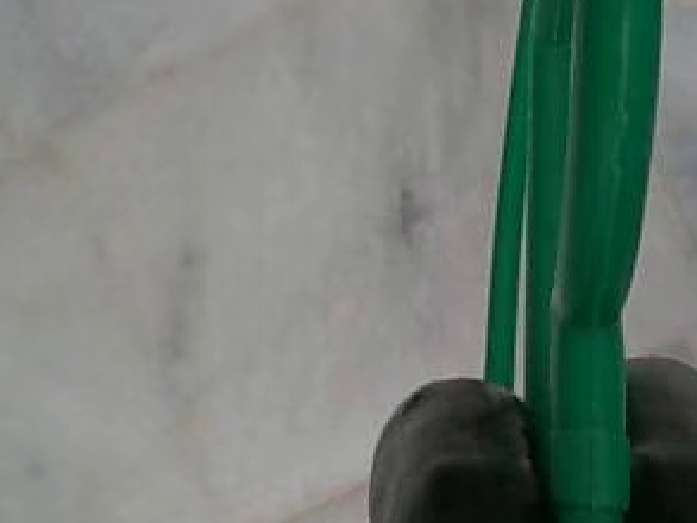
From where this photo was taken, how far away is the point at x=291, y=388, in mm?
664 millimeters
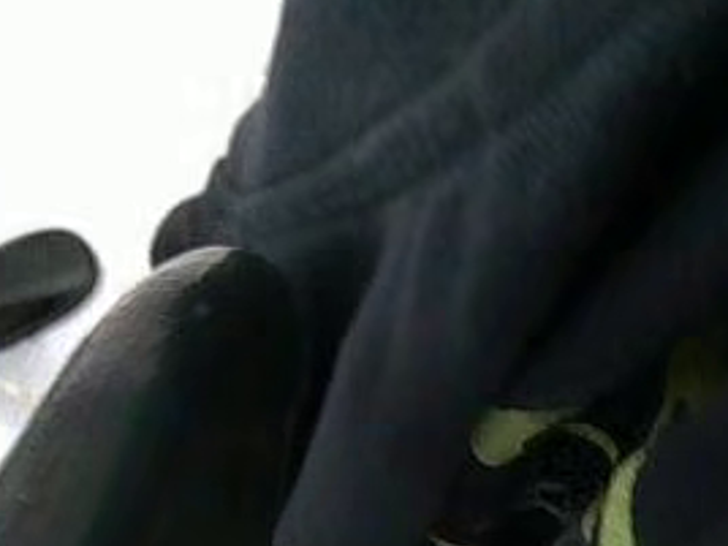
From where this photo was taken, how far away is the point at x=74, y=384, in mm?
77 millimeters
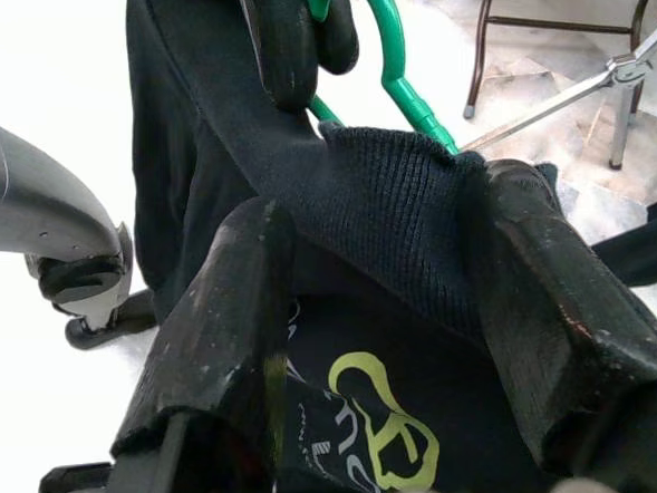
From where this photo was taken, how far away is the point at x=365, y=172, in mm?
94 millimeters
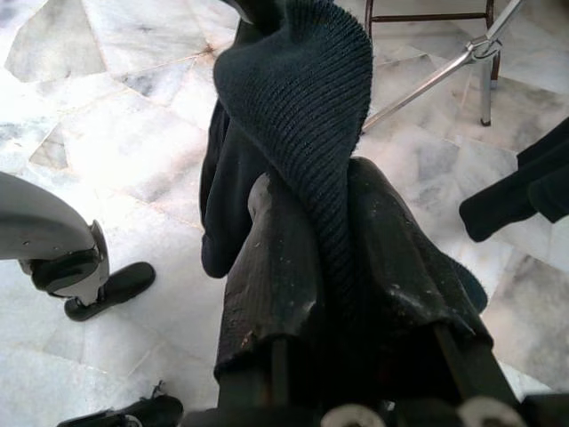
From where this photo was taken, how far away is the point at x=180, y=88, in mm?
1015 millimeters
